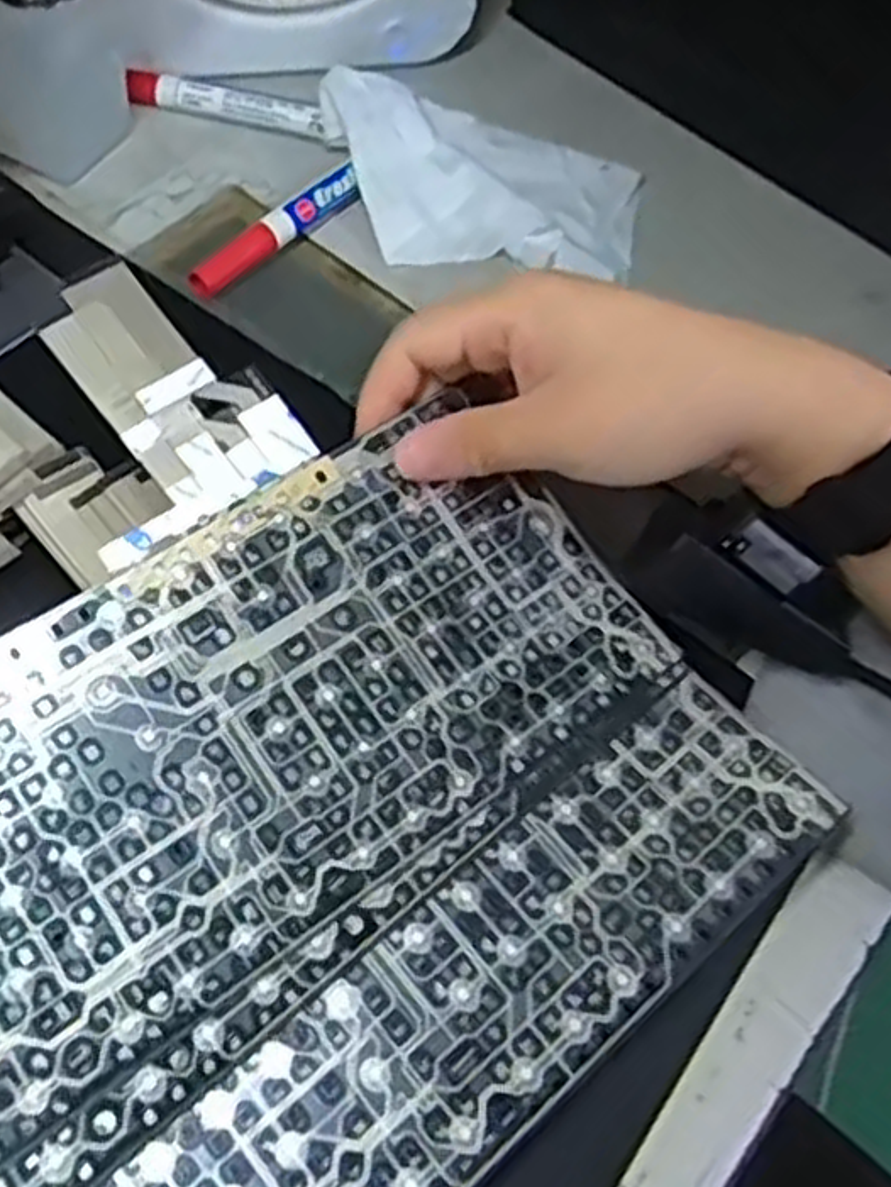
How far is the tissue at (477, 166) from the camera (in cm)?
52.8
